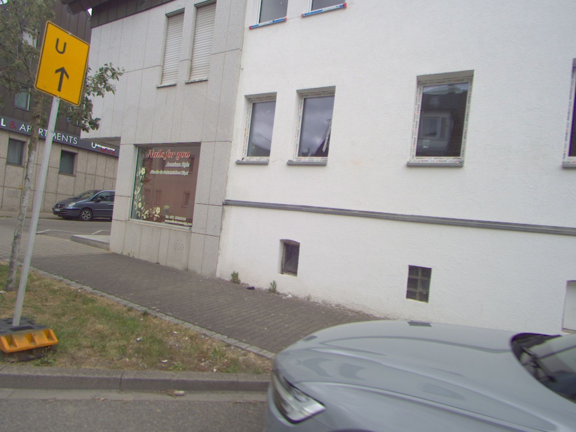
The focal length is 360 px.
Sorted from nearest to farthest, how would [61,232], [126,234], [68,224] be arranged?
[126,234] → [61,232] → [68,224]

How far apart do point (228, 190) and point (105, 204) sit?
14.4 m

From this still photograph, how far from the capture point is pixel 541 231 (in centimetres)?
477

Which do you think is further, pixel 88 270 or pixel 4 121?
pixel 4 121

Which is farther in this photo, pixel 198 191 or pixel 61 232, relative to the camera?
pixel 61 232

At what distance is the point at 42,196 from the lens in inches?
776

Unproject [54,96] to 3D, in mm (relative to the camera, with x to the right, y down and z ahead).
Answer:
(-2236, -1095, 3348)

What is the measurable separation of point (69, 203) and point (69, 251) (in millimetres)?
10661

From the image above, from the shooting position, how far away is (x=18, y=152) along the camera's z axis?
19055 mm

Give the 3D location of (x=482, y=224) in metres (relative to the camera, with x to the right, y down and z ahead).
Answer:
(2.78, 0.12, 5.17)

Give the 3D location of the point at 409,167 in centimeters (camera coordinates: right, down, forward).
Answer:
(193, -73, 576)

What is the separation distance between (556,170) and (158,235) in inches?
299

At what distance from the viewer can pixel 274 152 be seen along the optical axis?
7.00 meters

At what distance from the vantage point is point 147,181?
30.8 ft

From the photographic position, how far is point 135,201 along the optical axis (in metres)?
9.19

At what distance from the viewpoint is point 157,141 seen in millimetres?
8637

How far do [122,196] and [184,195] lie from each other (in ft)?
6.16

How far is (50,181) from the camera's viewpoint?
65.7 feet

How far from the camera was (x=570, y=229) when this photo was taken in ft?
15.3

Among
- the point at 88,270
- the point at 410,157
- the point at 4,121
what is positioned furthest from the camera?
the point at 4,121

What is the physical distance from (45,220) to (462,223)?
19.1 metres

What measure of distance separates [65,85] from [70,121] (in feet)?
7.74

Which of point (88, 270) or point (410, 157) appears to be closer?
point (410, 157)
